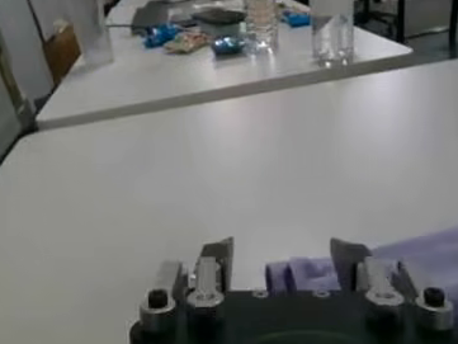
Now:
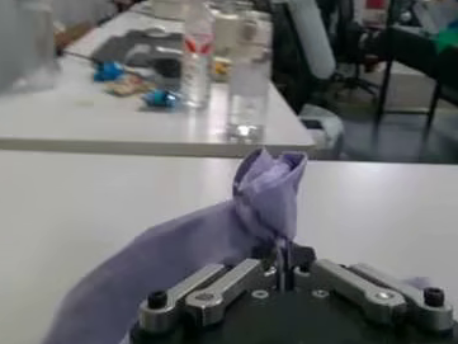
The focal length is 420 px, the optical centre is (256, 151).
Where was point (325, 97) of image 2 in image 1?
hidden
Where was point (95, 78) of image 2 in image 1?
[146, 45]
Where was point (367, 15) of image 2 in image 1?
out of view
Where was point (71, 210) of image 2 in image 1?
[218, 153]
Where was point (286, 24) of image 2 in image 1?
out of view
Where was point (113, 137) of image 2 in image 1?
[207, 87]
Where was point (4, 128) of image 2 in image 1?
[93, 103]
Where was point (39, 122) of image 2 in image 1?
[124, 90]
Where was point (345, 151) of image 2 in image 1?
hidden
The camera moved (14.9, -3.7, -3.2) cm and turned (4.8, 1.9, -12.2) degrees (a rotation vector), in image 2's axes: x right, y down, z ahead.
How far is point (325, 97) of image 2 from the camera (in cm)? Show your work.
In image 1: hidden, so can't triangulate
Estimated depth ≈ 384.4 cm
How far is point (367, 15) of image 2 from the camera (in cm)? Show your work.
In image 1: out of view, so can't triangulate
Estimated depth ≈ 504.9 cm
